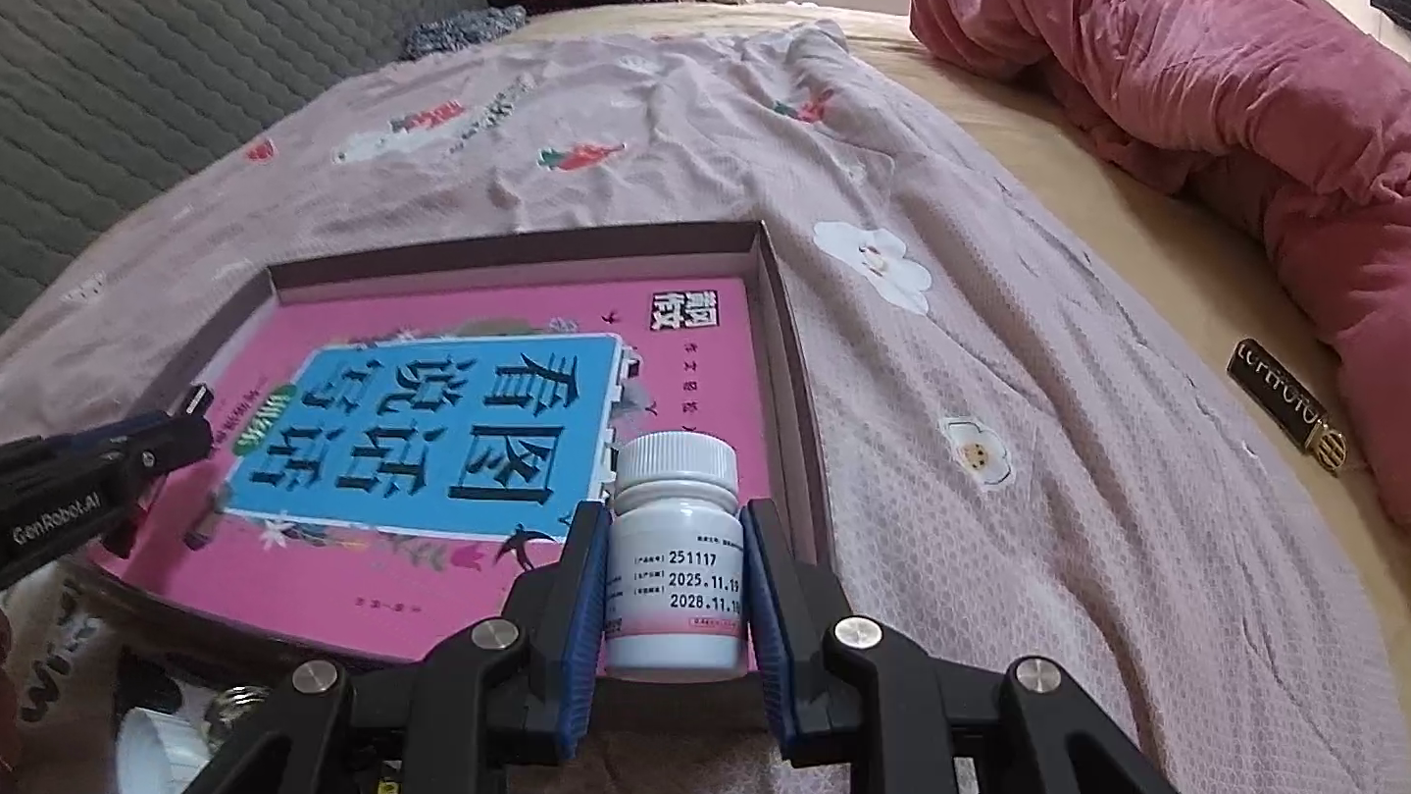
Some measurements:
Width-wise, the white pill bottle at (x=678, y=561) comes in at 1 inch.
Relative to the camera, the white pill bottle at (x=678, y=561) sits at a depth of 4 inches.
